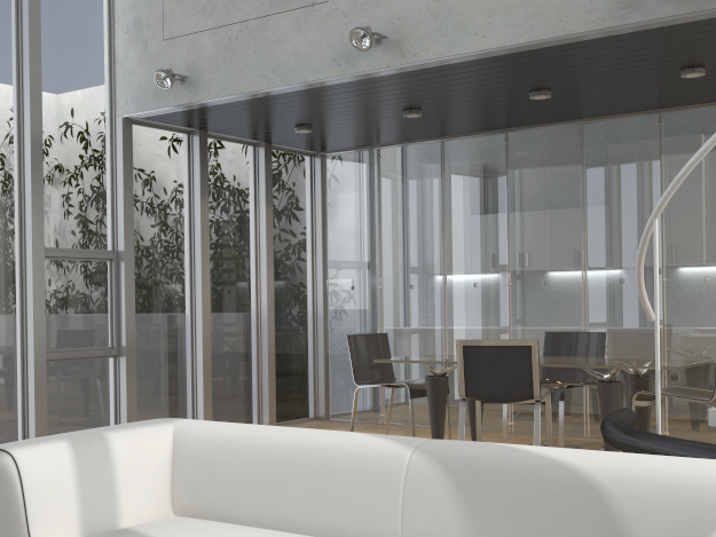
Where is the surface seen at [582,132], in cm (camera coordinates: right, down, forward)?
(190, -115, 887)

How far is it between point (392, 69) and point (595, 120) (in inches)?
110

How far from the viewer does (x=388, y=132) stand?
9150 millimetres

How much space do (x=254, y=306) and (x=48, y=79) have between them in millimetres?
2982

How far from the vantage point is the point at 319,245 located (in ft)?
33.7

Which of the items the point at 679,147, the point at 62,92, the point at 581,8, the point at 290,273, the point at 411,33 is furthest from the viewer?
the point at 290,273

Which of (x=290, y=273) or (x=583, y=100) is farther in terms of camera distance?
(x=290, y=273)

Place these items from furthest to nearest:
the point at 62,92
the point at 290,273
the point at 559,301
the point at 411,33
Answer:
1. the point at 290,273
2. the point at 559,301
3. the point at 62,92
4. the point at 411,33

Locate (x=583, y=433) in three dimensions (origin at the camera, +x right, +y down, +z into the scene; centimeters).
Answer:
(192, 141, 879)

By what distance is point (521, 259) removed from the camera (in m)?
9.09

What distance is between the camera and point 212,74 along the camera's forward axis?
7.48 m

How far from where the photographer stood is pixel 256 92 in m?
7.25

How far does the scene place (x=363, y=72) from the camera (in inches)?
266

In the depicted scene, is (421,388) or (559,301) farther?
(559,301)

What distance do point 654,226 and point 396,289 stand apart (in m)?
5.96

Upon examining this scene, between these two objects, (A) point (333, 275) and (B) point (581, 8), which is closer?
(B) point (581, 8)

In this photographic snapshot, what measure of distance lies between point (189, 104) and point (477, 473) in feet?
16.6

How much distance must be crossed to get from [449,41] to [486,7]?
0.98ft

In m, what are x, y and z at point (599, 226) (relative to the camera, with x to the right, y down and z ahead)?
(2.02, -0.35, 8.75)

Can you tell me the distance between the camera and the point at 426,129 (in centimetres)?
909

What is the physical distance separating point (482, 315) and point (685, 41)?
3.61 metres

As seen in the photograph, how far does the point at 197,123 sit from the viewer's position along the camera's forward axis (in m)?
8.41

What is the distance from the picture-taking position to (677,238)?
8369mm
